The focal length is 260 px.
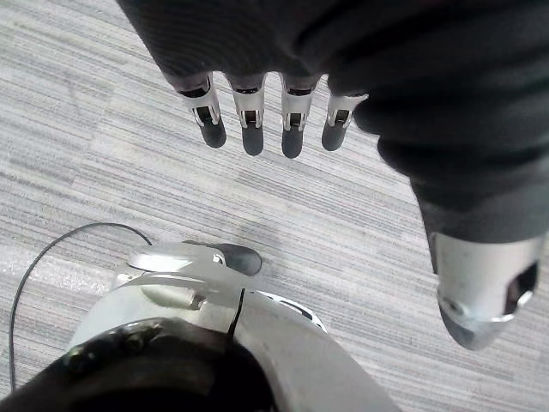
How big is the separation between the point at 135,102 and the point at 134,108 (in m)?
0.014

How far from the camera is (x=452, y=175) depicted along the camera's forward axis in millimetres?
65

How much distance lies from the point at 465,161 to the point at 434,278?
68.8 cm

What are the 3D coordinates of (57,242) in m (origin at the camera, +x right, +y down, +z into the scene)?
(-0.462, 0.060, 0.533)

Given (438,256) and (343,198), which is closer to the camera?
(438,256)

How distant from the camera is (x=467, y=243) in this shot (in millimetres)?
77

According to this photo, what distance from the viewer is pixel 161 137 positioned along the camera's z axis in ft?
1.875

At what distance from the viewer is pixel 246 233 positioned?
1.928 feet

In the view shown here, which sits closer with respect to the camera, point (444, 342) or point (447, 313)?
point (447, 313)

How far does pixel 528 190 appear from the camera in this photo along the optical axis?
0.062 metres

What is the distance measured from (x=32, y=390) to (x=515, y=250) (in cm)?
17.8

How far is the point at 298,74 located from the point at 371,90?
0.035 m

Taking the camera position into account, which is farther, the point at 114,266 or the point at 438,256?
the point at 114,266

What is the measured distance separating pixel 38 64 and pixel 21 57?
0.127 feet

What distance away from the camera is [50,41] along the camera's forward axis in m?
0.548

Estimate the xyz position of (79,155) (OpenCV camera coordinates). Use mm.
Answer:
(-426, -121, 546)

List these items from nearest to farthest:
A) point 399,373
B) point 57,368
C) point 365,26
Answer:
point 365,26, point 57,368, point 399,373

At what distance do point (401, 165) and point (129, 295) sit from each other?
18.6 centimetres

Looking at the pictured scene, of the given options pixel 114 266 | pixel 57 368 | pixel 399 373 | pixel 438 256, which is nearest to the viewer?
pixel 438 256

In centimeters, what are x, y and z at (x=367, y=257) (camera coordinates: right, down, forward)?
(20.4, 10.6, 62.1)

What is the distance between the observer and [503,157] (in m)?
0.059

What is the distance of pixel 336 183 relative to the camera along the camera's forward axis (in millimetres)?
620

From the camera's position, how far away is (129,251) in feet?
1.817
